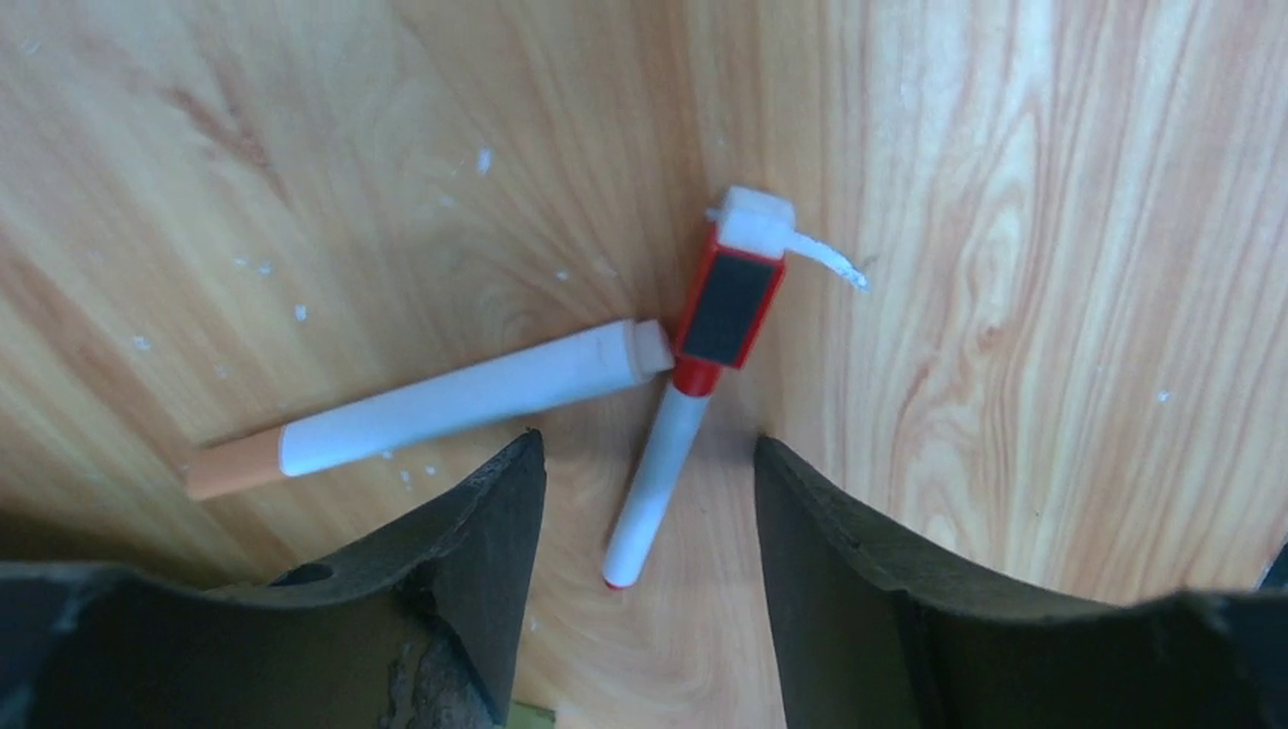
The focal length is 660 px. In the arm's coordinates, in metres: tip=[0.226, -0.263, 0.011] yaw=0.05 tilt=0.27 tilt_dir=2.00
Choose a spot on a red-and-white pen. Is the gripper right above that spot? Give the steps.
Red-and-white pen: at (687, 398)
Where the gripper would land: (649, 447)
Offset right in the picture ≈ 0.008 m
Offset up in the picture ≈ 0.020 m
Picture right, in the arm's axes = (cos(yaw), sin(yaw)) = (cos(0.05), sin(0.05)) = (0.999, 0.050)
Picture up, in the arm's axes = (-sin(yaw), cos(yaw)) = (-0.050, 0.999)
Move = offset right × picture right + offset up × picture up = 0.008 × (0.999, 0.050) + 0.020 × (-0.050, 0.999) = (0.007, 0.020) m
New position = tip + move = (0.226, -0.263) + (0.007, 0.020) = (0.233, -0.243) m
Length of the move = √(0.007² + 0.020²) = 0.021 m
Lined up (within 0.02 m)? 0.021 ≥ 0.02, so no
